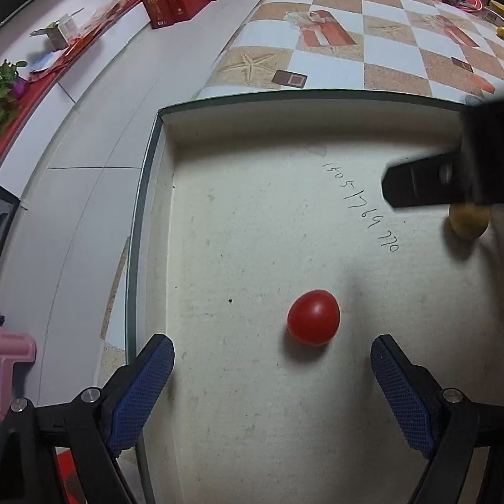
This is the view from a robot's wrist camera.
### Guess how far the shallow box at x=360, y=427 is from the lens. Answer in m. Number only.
0.113

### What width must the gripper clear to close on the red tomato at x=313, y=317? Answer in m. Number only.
0.023

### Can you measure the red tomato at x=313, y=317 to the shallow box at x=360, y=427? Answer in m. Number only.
0.063

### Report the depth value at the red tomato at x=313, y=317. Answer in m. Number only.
0.113

